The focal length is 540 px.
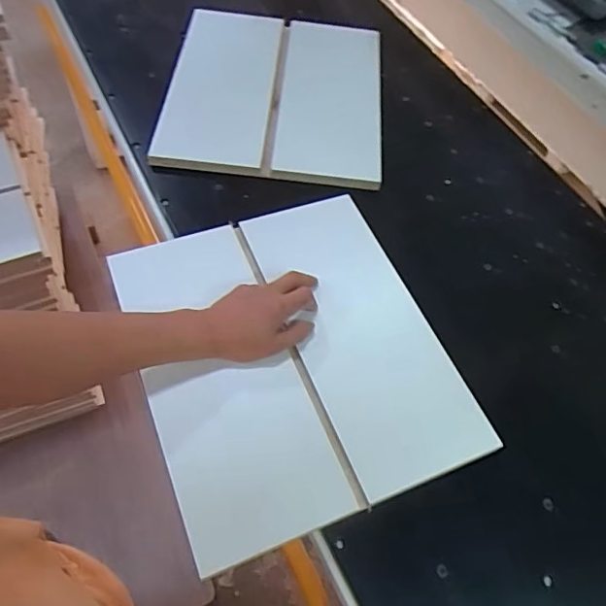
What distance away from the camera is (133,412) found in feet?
4.461

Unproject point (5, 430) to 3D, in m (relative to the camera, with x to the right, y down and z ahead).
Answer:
(-0.780, 0.335, 1.417)

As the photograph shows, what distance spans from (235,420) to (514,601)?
0.332 meters

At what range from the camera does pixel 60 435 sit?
141.7 centimetres

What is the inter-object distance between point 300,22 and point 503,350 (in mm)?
739

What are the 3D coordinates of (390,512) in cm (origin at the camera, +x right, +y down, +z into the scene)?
(9.2, 21.8, 56.5)

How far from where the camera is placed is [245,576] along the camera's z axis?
1387 millimetres

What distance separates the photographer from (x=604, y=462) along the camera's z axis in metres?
0.614

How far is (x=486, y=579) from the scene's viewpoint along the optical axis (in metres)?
0.542

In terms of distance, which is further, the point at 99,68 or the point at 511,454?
the point at 99,68

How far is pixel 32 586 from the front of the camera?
1.306ft

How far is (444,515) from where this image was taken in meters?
0.563

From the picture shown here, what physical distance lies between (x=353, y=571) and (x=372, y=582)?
0.071 ft

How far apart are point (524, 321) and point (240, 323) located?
14.87 inches

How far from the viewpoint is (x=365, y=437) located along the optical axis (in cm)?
58.8

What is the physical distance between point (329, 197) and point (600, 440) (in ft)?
1.516

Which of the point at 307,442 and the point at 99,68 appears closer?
the point at 307,442

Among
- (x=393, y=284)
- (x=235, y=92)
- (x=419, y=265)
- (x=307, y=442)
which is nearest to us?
(x=307, y=442)

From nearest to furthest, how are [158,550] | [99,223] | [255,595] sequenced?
[158,550] < [255,595] < [99,223]

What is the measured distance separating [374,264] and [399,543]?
1.076ft

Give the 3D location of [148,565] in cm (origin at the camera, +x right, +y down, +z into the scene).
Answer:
(-35.4, 60.0, 123.6)

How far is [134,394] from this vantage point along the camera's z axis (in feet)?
4.505

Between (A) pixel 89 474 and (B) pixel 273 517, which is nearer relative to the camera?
(B) pixel 273 517
